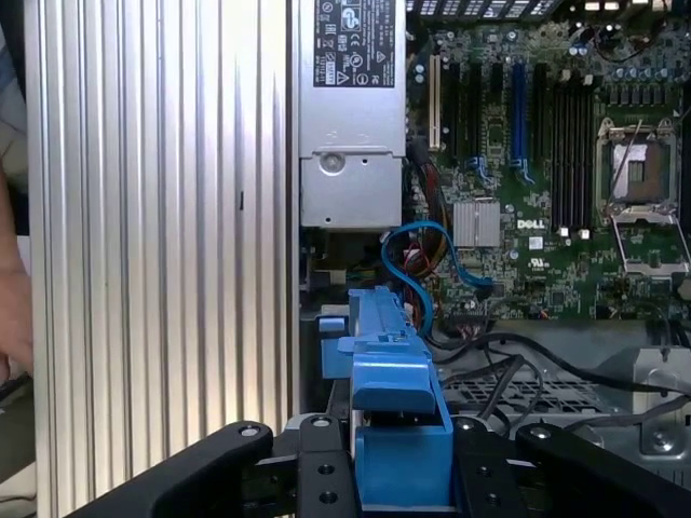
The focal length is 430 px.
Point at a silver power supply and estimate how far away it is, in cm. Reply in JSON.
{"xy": [351, 130], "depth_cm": 26.2}
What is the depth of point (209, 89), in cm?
42.2
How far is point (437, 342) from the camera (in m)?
0.41
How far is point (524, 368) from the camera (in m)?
0.42
